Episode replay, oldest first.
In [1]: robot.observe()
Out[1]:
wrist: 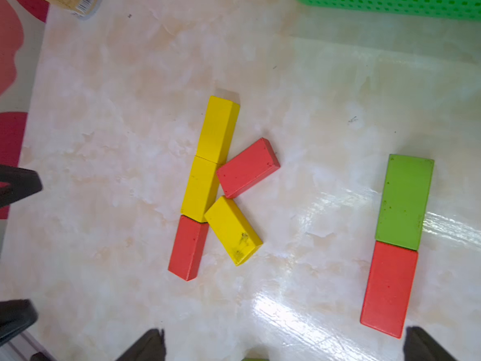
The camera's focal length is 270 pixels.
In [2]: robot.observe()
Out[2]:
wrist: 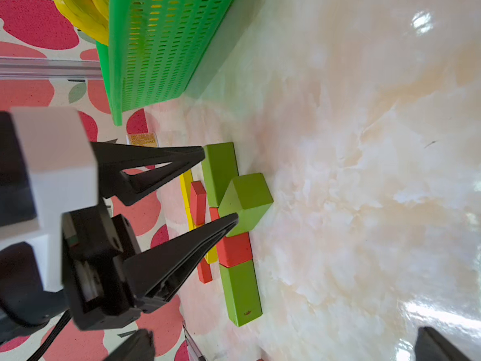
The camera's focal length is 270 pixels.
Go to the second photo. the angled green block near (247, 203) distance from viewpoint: 0.235m
